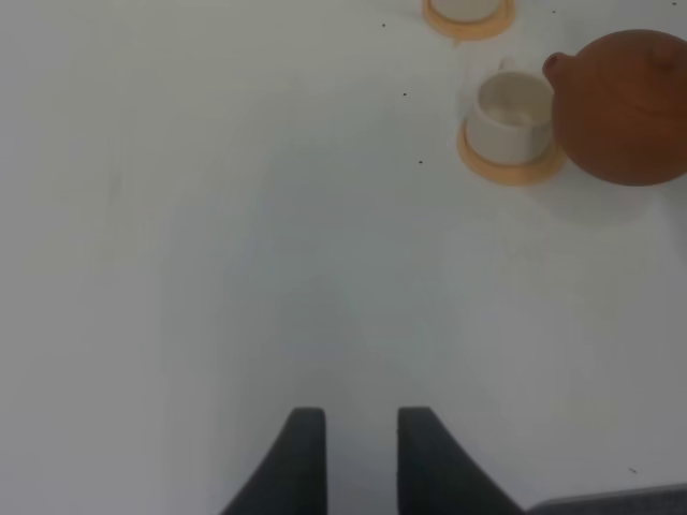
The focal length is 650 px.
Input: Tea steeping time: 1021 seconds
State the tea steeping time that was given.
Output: 1021 seconds
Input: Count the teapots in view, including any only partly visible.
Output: One teapot
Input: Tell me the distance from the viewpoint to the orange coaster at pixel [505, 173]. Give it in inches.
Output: 17.2 inches.
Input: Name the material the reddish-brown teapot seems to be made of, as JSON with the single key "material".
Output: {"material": "clay"}
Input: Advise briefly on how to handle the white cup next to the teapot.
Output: Grip gently and keep it upright
